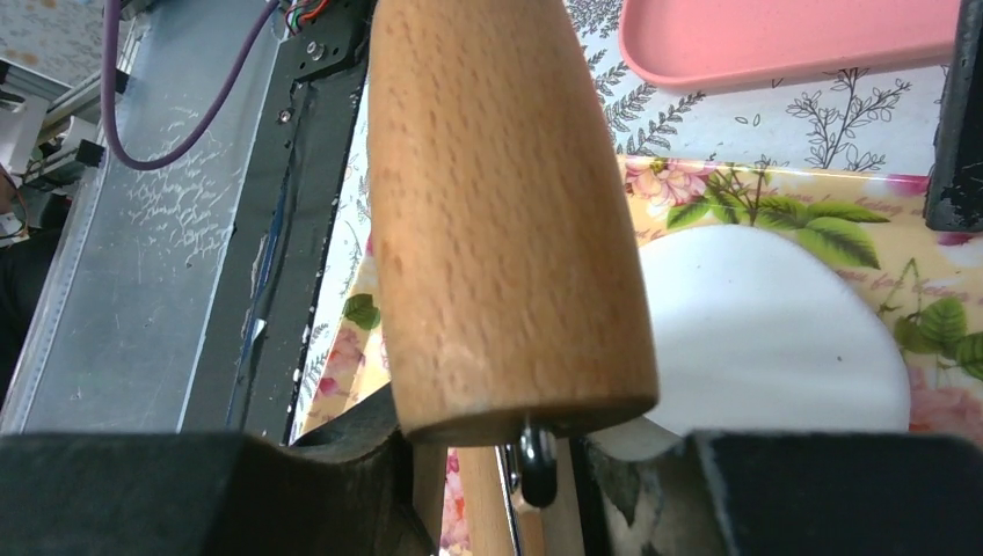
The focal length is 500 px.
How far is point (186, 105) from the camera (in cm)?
52.3
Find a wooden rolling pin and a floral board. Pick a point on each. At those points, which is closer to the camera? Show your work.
Wooden rolling pin: at (521, 348), depth ≈ 6.7 cm
Floral board: at (847, 213), depth ≈ 16.0 cm
Compare the depths: 6.7 < 16.0
Answer: wooden rolling pin
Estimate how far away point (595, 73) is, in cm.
23.9
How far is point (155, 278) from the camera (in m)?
0.45
